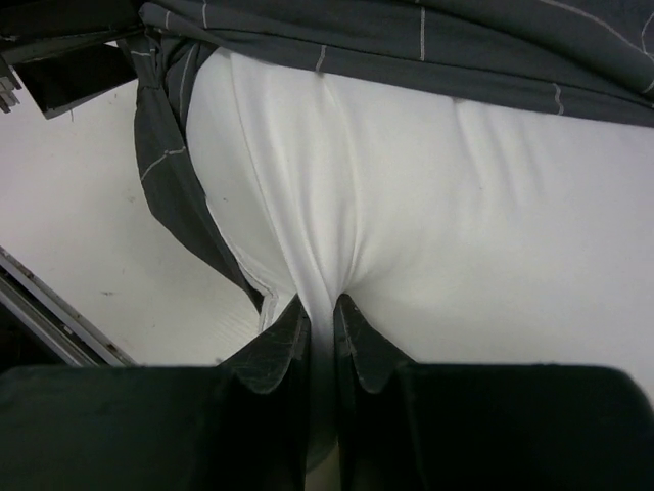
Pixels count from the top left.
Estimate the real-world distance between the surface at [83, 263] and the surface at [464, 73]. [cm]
Straight line: 41.2 centimetres.
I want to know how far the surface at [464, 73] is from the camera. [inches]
Approximately 8.3 inches.
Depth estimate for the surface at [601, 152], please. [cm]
It's about 22.3 centimetres away.
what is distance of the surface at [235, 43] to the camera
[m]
About 0.196 metres from the camera.
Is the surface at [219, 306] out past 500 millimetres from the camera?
No
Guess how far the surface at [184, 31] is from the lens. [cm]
19.3 centimetres.
